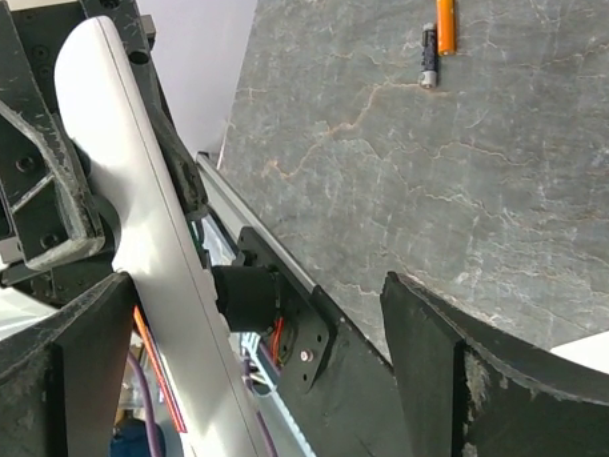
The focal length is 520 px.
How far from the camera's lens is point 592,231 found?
25.9 centimetres

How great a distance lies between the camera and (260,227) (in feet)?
1.813

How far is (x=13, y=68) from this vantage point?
17.1cm

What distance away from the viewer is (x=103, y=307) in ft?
0.379

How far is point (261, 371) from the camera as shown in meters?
0.529

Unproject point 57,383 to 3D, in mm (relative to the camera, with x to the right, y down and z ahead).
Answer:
(-44, 28, 90)

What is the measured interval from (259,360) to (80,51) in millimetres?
441

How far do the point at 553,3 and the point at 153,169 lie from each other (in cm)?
25.2

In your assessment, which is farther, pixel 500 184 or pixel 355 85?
pixel 355 85

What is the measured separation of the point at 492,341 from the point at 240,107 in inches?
22.41

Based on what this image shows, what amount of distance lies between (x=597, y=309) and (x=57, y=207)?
242mm

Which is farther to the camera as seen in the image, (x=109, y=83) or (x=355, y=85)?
(x=355, y=85)

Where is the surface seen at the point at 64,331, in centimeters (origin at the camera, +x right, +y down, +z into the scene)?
(-4.6, 2.0, 9.7)

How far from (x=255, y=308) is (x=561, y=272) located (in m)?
0.264

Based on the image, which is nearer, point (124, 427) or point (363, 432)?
point (363, 432)

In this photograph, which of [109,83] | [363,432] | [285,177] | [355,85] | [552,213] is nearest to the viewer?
[109,83]

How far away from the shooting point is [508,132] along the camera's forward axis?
303 mm

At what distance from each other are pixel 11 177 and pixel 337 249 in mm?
289

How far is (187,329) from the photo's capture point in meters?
0.133

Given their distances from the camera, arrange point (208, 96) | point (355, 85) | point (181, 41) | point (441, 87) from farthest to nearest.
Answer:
point (208, 96) → point (181, 41) → point (355, 85) → point (441, 87)

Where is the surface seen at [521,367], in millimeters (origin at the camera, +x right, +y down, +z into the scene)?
(34, 22, 84)

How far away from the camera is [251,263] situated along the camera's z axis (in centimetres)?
54.4

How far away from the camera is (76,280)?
312mm
